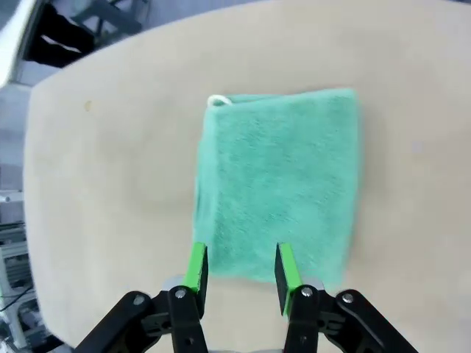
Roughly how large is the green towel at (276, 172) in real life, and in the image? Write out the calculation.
Actual span ≈ 19.7 cm
Edge pixels: (271, 282), (281, 96)
Apparent span = √((281 - 271)² + (282 - 96)²) = 186 px
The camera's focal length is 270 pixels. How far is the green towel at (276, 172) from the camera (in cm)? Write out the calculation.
Distance from the camera = focal length × actual span / apparent span = 270 × 19.7 / 186 = 28.6 cm
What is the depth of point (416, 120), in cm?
22.5
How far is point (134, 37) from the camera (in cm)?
35.0
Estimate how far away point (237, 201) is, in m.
0.28
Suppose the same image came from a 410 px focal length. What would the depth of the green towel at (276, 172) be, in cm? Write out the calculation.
Distance from the camera = focal length × actual span / apparent span = 410 × 19.7 / 186 = 43.4 cm
